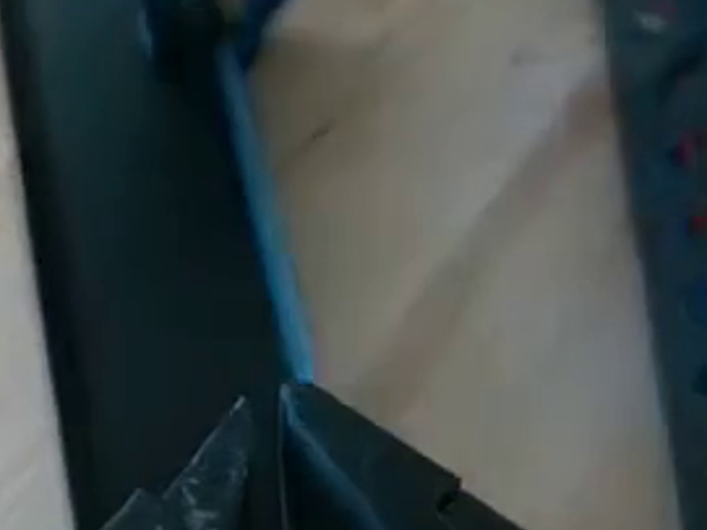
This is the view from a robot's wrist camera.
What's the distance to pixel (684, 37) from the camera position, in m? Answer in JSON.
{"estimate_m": 0.182}
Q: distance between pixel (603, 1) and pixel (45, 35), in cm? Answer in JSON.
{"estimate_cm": 12.6}
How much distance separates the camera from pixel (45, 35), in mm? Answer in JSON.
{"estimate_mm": 184}
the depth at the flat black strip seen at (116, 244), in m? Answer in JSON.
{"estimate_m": 0.172}
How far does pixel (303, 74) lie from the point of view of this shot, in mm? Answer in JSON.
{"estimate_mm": 191}
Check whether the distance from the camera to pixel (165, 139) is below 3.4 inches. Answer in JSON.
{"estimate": false}
